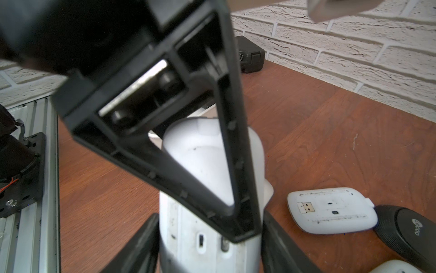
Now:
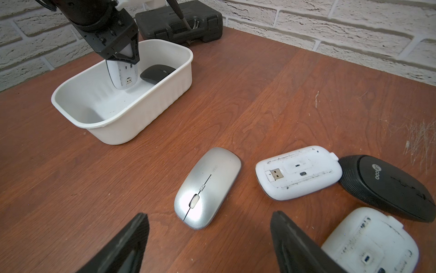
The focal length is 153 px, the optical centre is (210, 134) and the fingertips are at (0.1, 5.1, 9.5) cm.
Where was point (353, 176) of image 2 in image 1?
[389, 226]
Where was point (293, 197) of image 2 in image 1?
[323, 233]
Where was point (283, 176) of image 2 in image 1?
[314, 211]
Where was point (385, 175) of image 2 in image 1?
[426, 233]
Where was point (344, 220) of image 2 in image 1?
[375, 269]
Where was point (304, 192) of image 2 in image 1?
[334, 230]
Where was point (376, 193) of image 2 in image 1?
[414, 248]
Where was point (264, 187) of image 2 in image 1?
[294, 216]
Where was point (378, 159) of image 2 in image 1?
[420, 216]
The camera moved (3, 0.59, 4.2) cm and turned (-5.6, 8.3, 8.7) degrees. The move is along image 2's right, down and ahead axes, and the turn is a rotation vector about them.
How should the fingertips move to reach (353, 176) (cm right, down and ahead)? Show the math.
Same point in image 1: (389, 226)
Lens distortion: small
Without the rotation = (389, 226) rotated by (5.6, -8.3, -8.7) degrees = (347, 175)
Parallax in x = 347 − 353 = -6 px, too small to triangulate
Depth ≈ 19.4 cm
Right of the camera ≈ 18.2 cm
Down from the camera ≈ 5.0 cm
From the fingertips = (right, down, depth) − fingertips = (18.2, 5.0, 19.4) − (0.1, 5.1, 9.5) = (18.1, -0.1, 9.9) cm
Between the fingers? no
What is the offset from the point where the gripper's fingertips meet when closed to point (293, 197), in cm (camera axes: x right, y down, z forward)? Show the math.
Same point in image 1: (323, 233)
Lens distortion: small
Without the rotation = (323, 233) rotated by (5.6, -8.3, -8.7) degrees = (298, 192)
Parallax in x = 298 − 293 = 5 px, too small to triangulate
Depth ≈ 19.1 cm
Right of the camera ≈ 10.5 cm
Down from the camera ≈ 7.4 cm
From the fingertips = (right, down, depth) − fingertips = (10.5, 7.4, 19.1) − (0.1, 5.1, 9.5) = (10.4, 2.3, 9.6) cm
Between the fingers? no
